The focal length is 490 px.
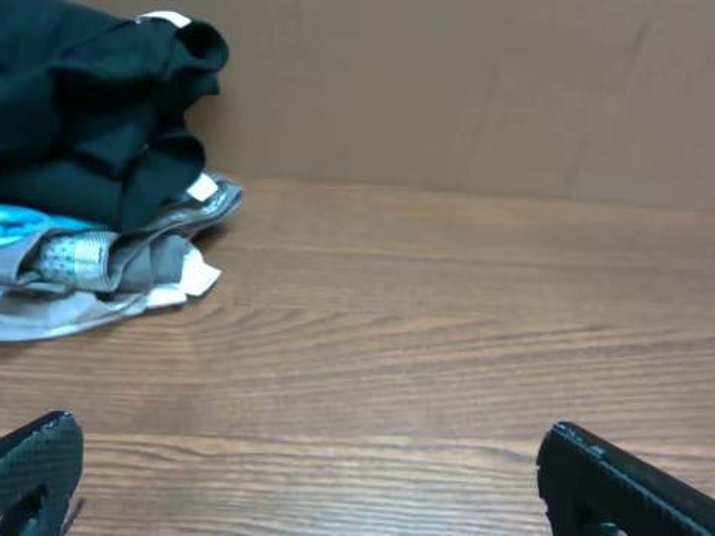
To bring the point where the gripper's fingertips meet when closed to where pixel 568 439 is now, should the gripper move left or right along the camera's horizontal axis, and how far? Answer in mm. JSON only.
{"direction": "right", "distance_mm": 47}

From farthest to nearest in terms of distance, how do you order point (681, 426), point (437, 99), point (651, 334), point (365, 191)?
point (365, 191), point (437, 99), point (651, 334), point (681, 426)

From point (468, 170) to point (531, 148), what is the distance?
78mm

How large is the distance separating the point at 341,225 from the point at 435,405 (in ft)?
0.797

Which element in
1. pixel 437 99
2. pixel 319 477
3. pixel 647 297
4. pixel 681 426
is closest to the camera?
pixel 319 477

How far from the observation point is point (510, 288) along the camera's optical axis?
47.1cm

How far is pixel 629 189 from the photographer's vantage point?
2.186ft

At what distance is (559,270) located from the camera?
0.511 meters

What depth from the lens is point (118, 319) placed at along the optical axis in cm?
35.0

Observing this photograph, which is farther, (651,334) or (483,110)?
(483,110)

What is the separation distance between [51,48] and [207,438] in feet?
1.015

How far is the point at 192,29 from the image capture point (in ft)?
1.259

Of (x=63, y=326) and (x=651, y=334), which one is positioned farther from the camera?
(x=651, y=334)

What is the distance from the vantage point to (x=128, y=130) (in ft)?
1.047

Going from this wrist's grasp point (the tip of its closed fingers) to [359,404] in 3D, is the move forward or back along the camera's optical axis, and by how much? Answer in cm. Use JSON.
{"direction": "forward", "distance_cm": 23.0}

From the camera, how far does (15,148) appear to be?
0.272 metres

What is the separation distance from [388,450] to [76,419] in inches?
7.52

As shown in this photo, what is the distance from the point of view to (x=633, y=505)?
73 millimetres

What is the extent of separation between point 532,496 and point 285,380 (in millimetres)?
167

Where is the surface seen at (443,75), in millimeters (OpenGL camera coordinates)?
(93, 212, -541)

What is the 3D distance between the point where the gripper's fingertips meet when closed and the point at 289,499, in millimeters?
194

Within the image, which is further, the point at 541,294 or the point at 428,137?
the point at 428,137

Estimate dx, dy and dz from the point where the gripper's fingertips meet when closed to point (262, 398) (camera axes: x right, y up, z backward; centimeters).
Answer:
(-5.4, -5.2, -22.1)

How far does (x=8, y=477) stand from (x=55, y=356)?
291mm

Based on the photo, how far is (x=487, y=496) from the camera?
0.286 metres

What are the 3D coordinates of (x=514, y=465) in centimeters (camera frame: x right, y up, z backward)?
(9.6, -12.2, -30.6)

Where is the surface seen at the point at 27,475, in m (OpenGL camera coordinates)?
(-0.054, -0.034, -0.073)
